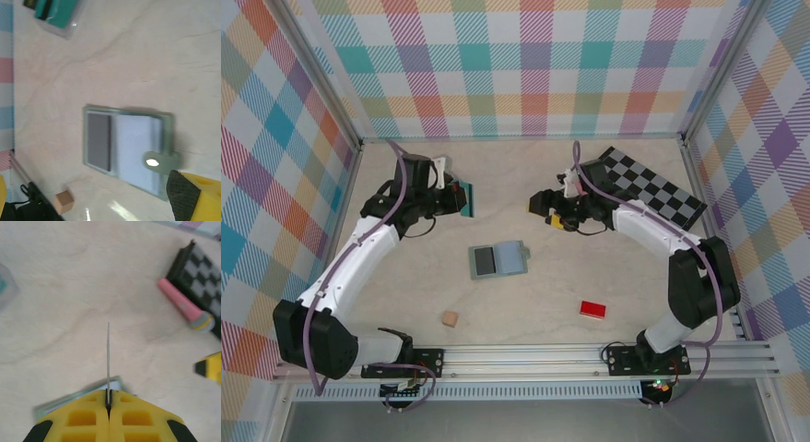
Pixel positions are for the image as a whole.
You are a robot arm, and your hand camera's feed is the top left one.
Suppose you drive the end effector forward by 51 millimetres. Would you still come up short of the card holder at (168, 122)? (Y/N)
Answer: Y
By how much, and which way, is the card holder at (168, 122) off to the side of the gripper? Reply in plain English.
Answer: Approximately 94 millimetres right.
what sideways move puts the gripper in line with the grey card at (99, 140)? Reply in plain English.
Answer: Approximately 21 millimetres right.
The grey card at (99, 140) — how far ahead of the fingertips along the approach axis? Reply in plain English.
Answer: Roughly 182 millimetres.
